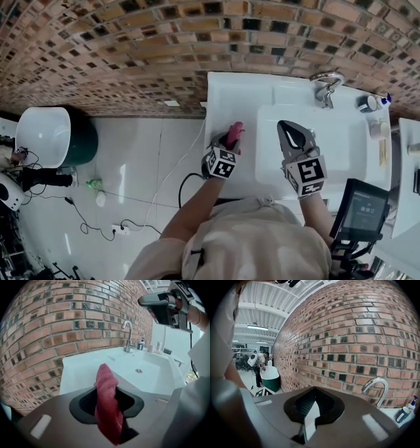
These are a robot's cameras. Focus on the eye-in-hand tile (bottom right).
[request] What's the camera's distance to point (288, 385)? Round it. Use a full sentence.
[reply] From the viewpoint of this photo, point (288, 385) is 93 cm away.
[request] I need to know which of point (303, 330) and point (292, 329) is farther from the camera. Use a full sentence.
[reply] Of the two, point (303, 330) and point (292, 329), the farther is point (292, 329).
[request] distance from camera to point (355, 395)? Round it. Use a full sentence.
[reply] The distance from the camera to point (355, 395) is 23 cm.
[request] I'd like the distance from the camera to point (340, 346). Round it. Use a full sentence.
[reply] The distance from the camera to point (340, 346) is 30 cm.
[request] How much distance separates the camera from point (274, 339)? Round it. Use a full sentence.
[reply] From the lens, point (274, 339) is about 339 cm away.
